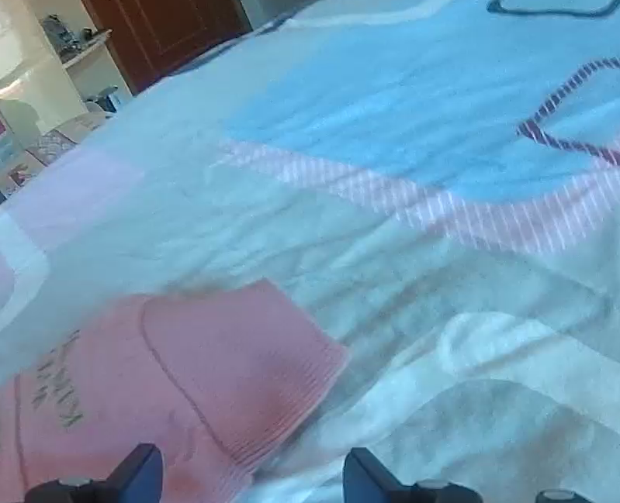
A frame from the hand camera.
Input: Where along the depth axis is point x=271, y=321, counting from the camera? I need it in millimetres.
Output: 204 millimetres
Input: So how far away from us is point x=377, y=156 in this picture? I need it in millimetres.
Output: 300 millimetres
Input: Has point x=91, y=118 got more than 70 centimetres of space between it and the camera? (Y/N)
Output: Y
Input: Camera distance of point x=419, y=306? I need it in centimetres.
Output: 21.3 centimetres
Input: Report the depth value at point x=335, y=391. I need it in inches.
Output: 7.6 inches
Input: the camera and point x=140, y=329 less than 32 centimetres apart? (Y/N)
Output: Y
